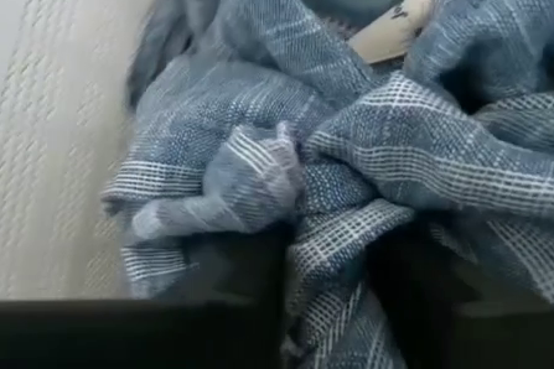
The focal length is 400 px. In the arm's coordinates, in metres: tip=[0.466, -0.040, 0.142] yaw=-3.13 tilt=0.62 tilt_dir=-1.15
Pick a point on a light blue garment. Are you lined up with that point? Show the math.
Light blue garment: at (325, 248)
Spot straight below the gripper: (325, 217)
Gap right in the picture ≈ 0.005 m
Gap up in the picture ≈ -0.007 m
Picture right, in the arm's axes = (cos(yaw), sin(yaw)) = (cos(-3.13), sin(-3.13)) = (-1.000, -0.012)
Picture up, in the arm's axes = (-sin(yaw), cos(yaw)) = (0.012, -1.000)
Move = gap right · picture right + gap up · picture up = 0.005 · (-1.000, -0.012) + (-0.007) · (0.012, -1.000) = (-0.005, 0.007) m
Goal = tip + move = (0.466, -0.040) + (-0.005, 0.007) = (0.461, -0.033) m
Length of the move = √((-0.005)² + 0.007²) = 0.009 m
Lined up (within 0.02 m)? 0.009 < 0.02, so yes
